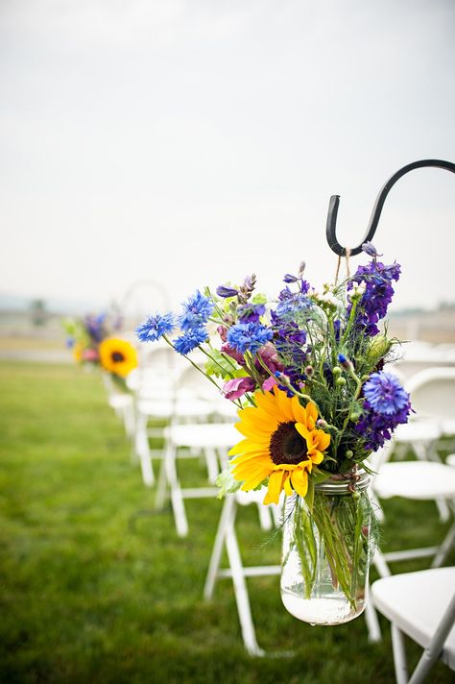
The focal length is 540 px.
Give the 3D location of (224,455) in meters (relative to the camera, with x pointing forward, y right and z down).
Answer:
(3.22, -0.02, 0.68)

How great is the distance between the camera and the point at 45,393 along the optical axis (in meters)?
8.01

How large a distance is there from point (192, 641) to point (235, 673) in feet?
0.82

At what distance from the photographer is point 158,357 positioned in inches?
149

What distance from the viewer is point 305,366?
0.78 meters

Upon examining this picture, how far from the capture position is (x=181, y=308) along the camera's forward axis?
0.79 meters

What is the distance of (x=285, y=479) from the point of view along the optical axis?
75 cm

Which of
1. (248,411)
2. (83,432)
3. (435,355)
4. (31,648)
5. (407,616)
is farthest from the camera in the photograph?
(83,432)

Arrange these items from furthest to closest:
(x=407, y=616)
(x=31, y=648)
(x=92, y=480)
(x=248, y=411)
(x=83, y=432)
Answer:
1. (x=83, y=432)
2. (x=92, y=480)
3. (x=31, y=648)
4. (x=407, y=616)
5. (x=248, y=411)

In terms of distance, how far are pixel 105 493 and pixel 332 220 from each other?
3180mm

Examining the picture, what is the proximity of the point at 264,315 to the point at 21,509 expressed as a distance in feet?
9.85

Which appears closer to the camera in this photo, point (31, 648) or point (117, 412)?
point (31, 648)

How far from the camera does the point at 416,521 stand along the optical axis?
3.21 metres

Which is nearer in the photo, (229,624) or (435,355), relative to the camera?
(229,624)

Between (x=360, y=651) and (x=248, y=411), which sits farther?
(x=360, y=651)

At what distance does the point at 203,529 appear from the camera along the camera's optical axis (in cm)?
304

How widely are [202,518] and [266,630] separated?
3.84ft

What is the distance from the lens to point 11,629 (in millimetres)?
2029

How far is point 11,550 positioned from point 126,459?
178cm

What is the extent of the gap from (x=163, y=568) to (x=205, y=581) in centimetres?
23

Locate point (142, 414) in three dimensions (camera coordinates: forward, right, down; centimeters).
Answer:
(386, -61, 52)

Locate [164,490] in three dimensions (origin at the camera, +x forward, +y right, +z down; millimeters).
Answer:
(3443, -403, 952)

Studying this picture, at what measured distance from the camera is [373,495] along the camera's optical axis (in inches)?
82.6
